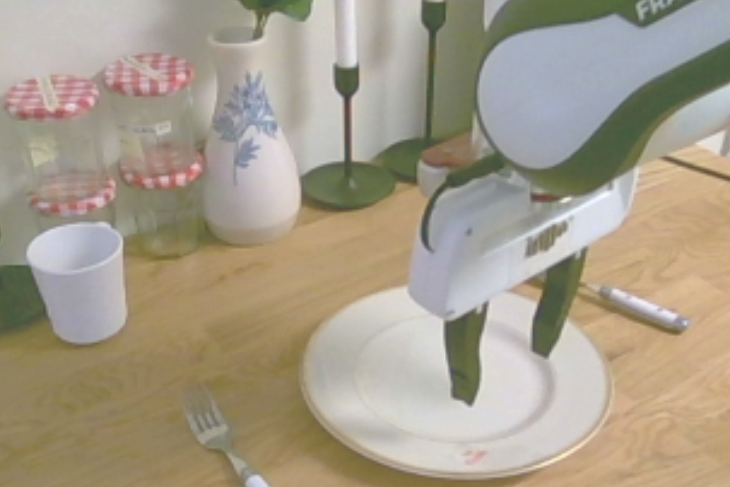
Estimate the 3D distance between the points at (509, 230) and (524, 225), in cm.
1.5
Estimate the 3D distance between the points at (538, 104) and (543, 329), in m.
0.323
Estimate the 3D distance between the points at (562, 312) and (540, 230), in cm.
11.1
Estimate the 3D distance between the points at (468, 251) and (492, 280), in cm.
4.4
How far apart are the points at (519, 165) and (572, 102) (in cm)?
4.9
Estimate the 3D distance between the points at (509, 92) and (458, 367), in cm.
27.8
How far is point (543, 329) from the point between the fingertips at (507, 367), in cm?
4.4
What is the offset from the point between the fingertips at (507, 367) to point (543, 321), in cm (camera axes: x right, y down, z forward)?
3.0, -3.5, 0.8
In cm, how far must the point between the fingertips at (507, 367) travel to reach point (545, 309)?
5.4
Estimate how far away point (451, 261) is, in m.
0.585
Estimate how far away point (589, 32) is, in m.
0.418
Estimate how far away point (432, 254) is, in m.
0.594
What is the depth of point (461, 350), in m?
0.678
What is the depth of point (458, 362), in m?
0.689
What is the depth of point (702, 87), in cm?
40.2
